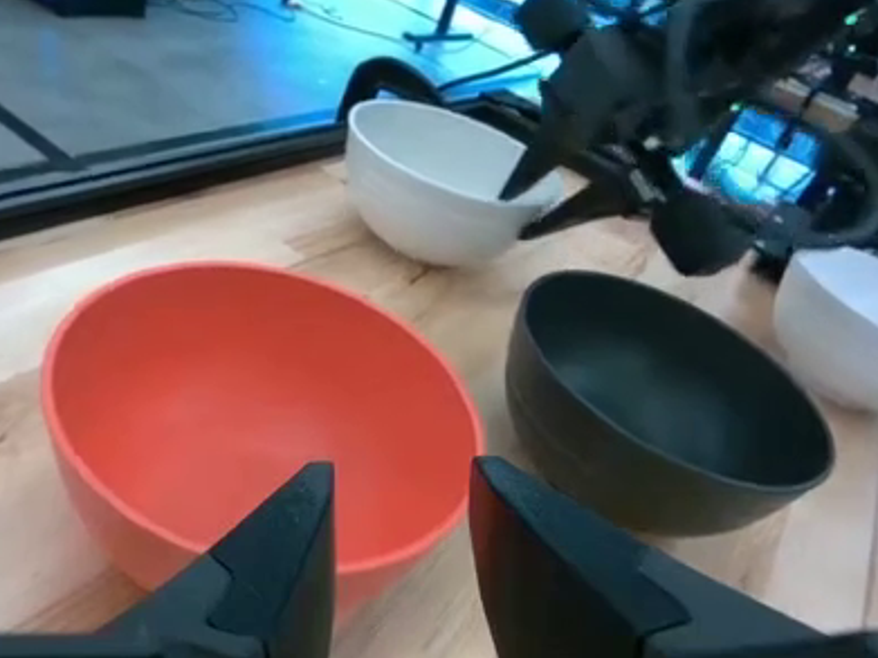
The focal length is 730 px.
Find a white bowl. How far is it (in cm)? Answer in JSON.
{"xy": [432, 158], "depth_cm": 55.7}
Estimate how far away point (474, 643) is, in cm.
27.5
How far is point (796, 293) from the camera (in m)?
0.500
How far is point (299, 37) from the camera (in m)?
3.993
